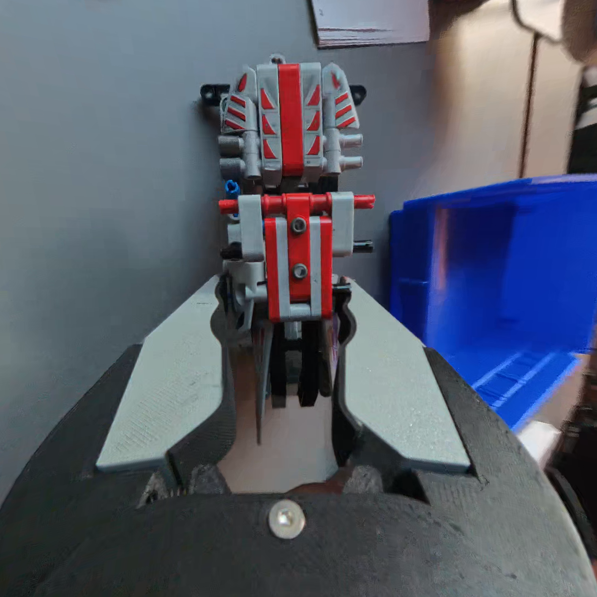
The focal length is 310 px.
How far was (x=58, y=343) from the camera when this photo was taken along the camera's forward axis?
143 mm

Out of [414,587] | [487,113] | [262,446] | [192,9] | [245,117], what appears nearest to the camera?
[414,587]

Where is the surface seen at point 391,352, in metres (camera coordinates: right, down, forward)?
(0.027, 0.016, 0.091)

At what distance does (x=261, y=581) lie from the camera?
4.1 cm

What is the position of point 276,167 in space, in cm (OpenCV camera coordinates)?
(-0.9, -4.9, 11.7)

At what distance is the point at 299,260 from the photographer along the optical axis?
0.109 meters

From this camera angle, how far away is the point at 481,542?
0.050m

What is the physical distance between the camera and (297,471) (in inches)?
10.35

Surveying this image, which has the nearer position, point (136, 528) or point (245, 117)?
point (136, 528)

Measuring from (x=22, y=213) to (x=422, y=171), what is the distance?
300 mm

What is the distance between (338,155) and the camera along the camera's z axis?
12.7 centimetres

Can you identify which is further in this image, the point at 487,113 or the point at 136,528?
the point at 487,113

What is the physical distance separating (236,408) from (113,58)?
0.207 m

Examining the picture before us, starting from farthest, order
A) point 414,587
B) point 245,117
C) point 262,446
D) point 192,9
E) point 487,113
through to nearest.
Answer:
point 487,113 > point 262,446 > point 192,9 > point 245,117 > point 414,587

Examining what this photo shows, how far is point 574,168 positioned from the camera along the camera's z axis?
1.766 m

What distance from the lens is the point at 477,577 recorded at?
0.043 m

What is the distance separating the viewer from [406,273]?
258 mm

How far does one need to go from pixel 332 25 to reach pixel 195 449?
258mm

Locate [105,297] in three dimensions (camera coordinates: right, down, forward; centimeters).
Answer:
(-9.9, 0.0, 15.3)

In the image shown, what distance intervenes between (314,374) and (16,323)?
13.7cm

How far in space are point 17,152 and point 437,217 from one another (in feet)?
0.797

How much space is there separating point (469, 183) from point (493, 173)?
5.7 cm

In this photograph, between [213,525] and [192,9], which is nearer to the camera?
[213,525]
